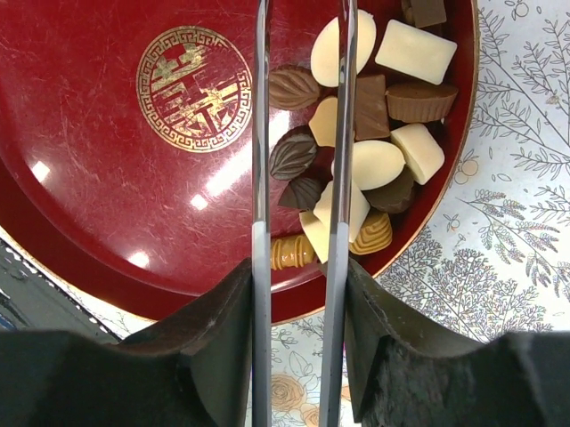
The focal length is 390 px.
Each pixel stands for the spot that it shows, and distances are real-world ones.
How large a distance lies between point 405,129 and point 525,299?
0.151m

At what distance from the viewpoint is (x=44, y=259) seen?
25.6 cm

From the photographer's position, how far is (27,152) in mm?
255

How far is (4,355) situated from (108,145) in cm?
23.5

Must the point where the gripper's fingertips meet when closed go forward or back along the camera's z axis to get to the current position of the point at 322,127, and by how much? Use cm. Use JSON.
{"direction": "forward", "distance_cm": 6.0}

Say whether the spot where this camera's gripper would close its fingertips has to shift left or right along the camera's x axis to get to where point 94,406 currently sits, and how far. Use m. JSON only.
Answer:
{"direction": "left", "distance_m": 0.025}

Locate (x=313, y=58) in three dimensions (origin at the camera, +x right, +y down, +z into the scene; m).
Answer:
(0.015, -0.079, 0.197)

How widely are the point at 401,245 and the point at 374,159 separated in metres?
0.052

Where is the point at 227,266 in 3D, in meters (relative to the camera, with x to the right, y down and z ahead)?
(-0.039, 0.037, 0.268)

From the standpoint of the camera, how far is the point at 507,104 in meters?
0.211

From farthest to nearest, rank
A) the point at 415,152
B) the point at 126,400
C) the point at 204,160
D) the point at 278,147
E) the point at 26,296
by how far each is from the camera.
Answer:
1. the point at 26,296
2. the point at 204,160
3. the point at 278,147
4. the point at 415,152
5. the point at 126,400

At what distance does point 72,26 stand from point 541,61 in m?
0.261

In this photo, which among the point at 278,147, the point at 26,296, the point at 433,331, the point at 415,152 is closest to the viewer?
the point at 433,331

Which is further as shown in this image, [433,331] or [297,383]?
[297,383]

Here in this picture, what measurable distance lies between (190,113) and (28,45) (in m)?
0.101

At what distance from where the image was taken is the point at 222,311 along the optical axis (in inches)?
3.57

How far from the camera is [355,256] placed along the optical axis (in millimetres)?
232

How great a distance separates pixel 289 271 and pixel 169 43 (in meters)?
0.156

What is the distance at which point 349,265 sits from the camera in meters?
0.129

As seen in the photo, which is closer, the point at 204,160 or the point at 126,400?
the point at 126,400

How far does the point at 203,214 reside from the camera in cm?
25.5

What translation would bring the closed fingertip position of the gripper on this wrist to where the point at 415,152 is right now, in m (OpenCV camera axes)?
(0.062, -0.052, 0.050)

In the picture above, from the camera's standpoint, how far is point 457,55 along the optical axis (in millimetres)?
191

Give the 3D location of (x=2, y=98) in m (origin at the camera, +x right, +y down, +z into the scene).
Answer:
(-0.174, -0.071, 0.243)

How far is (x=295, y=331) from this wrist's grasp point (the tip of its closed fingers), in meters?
0.151

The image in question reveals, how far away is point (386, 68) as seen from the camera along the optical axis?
0.655 feet

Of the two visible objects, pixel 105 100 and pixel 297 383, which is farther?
pixel 297 383
